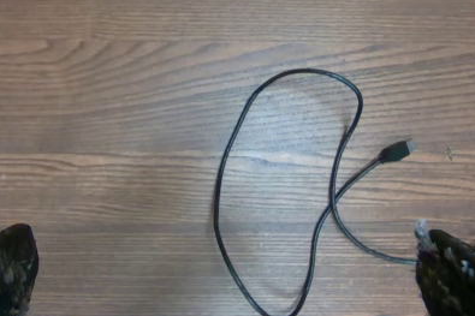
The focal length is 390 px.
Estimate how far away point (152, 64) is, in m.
0.423
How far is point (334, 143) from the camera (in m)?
0.418
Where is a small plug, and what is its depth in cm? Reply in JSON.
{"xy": [399, 149], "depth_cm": 41.6}
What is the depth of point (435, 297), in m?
0.088
